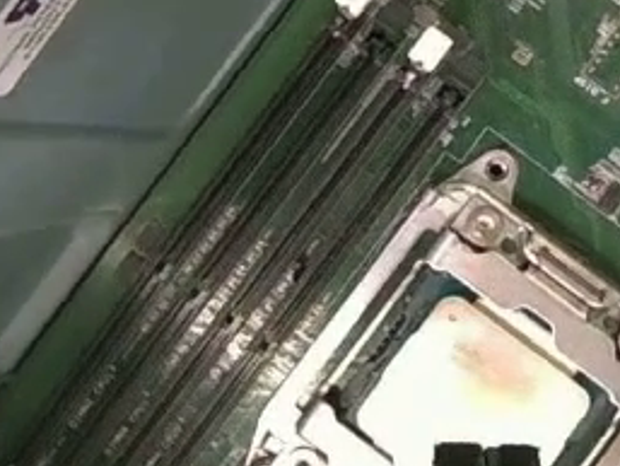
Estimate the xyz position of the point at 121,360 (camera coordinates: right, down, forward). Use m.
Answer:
(-0.044, 0.029, 0.238)

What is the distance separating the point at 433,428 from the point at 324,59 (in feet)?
0.291

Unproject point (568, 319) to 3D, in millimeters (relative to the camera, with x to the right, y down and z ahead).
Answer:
(59, 20, 219)

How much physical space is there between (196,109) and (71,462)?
0.290 feet

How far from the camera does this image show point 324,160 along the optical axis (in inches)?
8.92

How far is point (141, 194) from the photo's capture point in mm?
236

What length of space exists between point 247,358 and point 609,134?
0.100m

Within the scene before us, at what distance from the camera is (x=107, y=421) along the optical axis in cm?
24.0

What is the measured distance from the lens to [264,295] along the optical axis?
9.15 inches

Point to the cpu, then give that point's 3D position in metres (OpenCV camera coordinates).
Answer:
[469,375], at (0.037, 0.032, 0.222)

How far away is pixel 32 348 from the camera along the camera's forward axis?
0.793 ft

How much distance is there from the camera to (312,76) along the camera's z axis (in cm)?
22.4

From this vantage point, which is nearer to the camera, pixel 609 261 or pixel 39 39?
pixel 39 39

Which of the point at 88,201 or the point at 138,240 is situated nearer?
the point at 88,201

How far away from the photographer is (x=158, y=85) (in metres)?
0.189

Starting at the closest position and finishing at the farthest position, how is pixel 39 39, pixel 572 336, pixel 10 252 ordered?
pixel 39 39 → pixel 10 252 → pixel 572 336

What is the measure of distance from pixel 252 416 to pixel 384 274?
0.151ft

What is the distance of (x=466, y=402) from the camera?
222 millimetres
